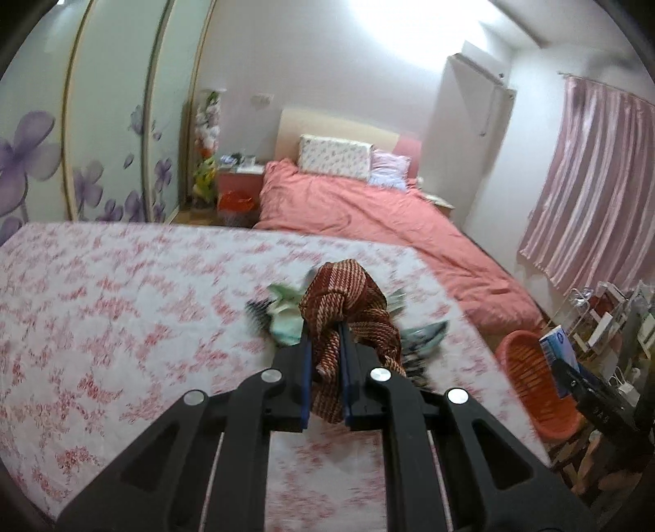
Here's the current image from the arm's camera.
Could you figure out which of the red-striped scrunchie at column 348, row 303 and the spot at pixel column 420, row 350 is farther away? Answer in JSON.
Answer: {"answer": "spot at pixel column 420, row 350"}
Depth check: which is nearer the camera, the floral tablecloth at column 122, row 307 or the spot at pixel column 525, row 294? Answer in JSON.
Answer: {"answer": "floral tablecloth at column 122, row 307"}
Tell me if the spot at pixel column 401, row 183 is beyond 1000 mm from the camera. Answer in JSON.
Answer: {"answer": true}
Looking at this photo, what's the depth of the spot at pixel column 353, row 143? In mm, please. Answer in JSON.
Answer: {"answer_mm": 2110}
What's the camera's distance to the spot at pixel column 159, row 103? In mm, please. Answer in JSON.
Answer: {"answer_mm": 1145}
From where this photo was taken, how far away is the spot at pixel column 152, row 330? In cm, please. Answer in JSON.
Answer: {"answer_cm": 25.6}
